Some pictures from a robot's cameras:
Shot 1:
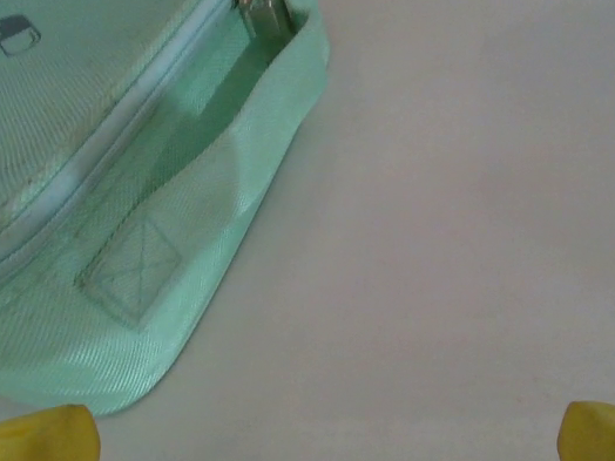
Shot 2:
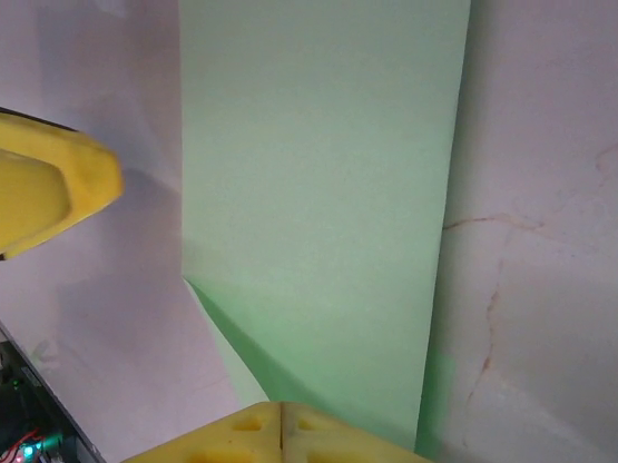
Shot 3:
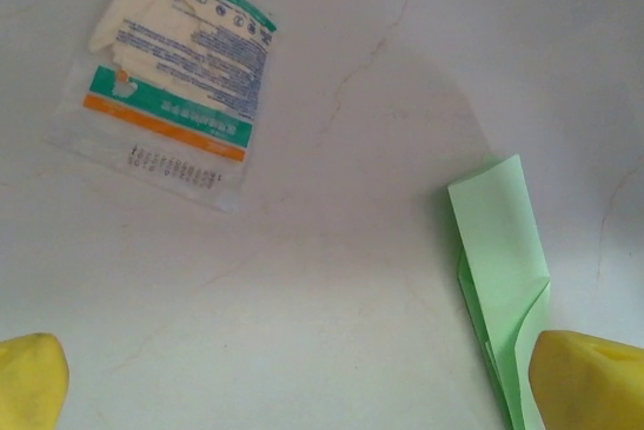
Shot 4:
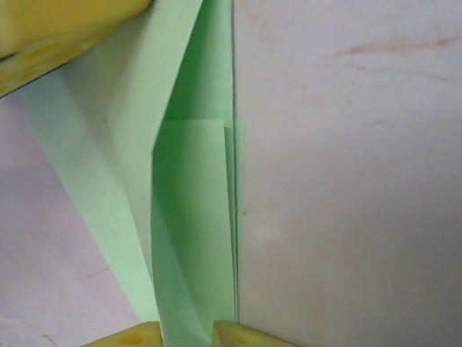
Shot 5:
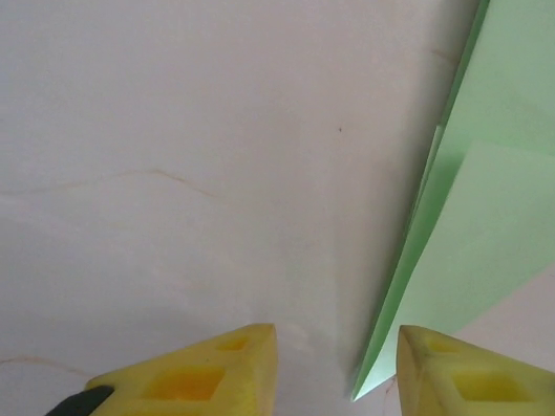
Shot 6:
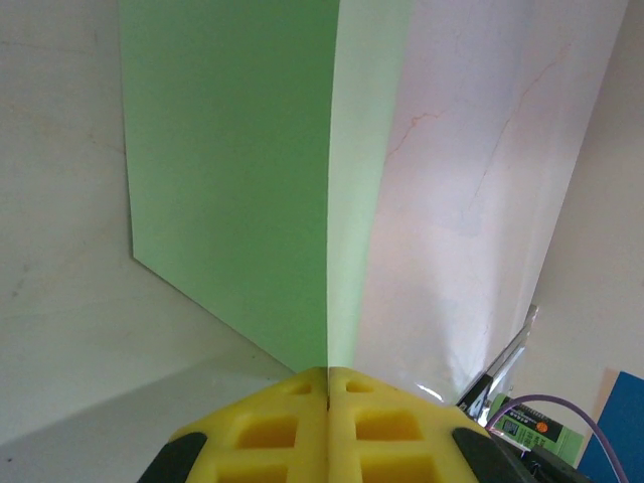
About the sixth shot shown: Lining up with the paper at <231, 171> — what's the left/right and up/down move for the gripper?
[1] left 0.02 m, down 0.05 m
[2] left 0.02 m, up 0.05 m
2
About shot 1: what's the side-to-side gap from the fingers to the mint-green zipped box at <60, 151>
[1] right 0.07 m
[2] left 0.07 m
2
